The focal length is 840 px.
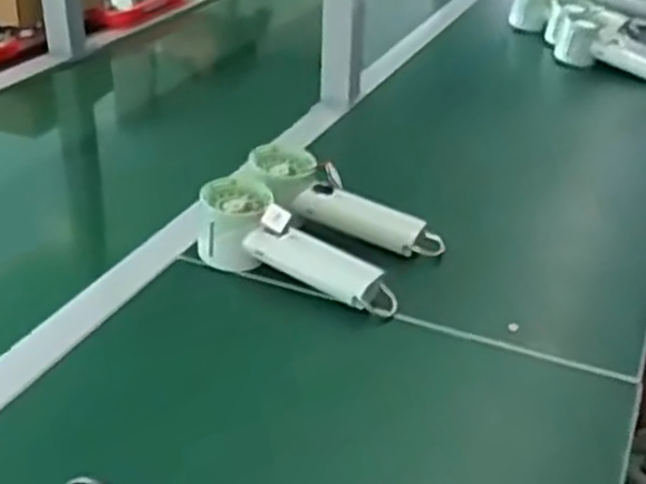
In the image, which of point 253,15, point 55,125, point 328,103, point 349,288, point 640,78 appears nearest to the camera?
point 349,288

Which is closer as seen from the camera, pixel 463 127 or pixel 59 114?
pixel 59 114

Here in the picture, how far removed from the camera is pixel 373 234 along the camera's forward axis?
0.772 meters

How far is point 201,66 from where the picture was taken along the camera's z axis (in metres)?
2.503

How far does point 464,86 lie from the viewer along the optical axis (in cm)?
152.7

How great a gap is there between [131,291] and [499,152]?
3.117ft

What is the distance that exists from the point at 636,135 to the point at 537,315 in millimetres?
428

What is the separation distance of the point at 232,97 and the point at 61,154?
4.086 feet

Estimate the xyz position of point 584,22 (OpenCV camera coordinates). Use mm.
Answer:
(393, -330, 1275)

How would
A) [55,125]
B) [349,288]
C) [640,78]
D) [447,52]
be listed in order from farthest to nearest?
[447,52], [55,125], [640,78], [349,288]

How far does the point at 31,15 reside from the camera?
4.096 feet

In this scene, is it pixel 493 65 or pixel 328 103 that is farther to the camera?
pixel 493 65

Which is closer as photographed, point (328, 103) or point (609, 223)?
point (328, 103)

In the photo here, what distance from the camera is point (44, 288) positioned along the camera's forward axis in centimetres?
146.3

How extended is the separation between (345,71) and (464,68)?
0.505 m

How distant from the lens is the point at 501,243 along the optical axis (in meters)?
1.591

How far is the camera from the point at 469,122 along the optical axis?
154.6cm

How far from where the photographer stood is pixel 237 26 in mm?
2449

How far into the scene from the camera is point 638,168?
1.315 m

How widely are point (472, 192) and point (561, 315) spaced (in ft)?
0.915

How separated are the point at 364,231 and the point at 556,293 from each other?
34.20 inches

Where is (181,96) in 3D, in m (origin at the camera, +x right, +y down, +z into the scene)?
(-0.428, -0.440, 2.534)

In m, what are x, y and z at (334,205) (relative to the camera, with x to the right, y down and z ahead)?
(0.010, -0.034, 0.784)
